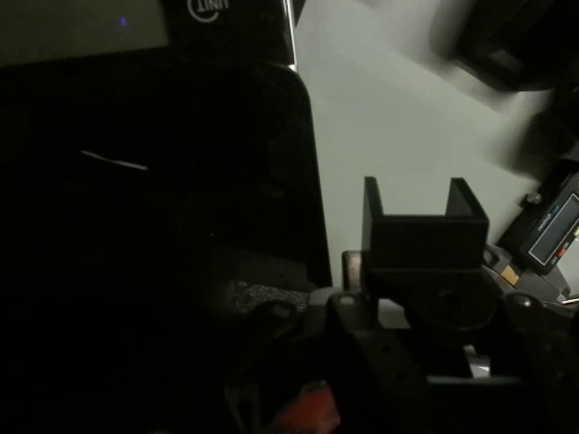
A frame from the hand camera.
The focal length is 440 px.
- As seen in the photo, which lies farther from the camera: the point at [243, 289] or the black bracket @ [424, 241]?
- the point at [243, 289]
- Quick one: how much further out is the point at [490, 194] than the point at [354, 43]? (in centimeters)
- 3.3 cm
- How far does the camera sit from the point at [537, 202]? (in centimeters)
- 22.8 cm
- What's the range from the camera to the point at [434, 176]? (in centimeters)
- 22.2 cm
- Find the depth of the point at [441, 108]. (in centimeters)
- 21.2 cm
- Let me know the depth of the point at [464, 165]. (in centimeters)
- 22.3 cm
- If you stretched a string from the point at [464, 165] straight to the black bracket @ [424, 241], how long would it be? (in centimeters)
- 11.0 cm
